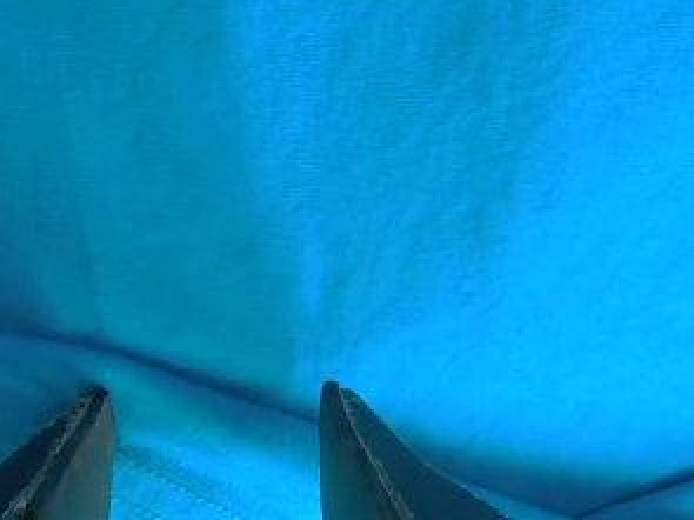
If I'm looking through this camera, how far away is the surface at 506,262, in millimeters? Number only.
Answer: 155
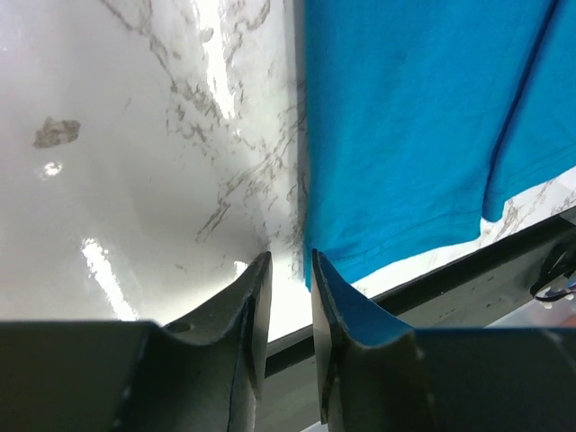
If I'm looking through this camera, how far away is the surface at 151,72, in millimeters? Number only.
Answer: 88
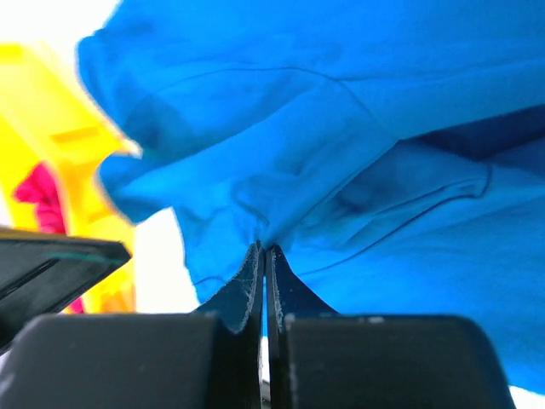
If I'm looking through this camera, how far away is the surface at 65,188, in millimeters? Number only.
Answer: 243
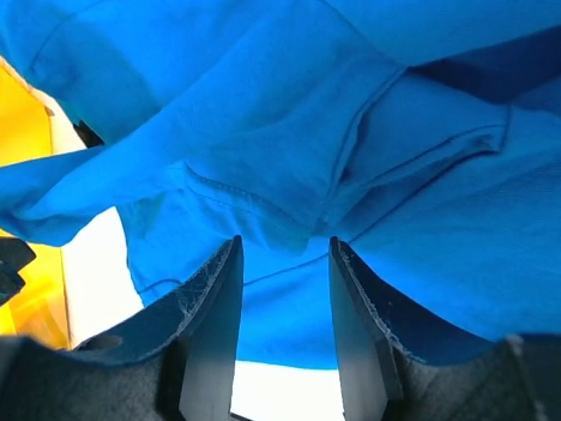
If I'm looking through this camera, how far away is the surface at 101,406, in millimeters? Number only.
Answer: 49
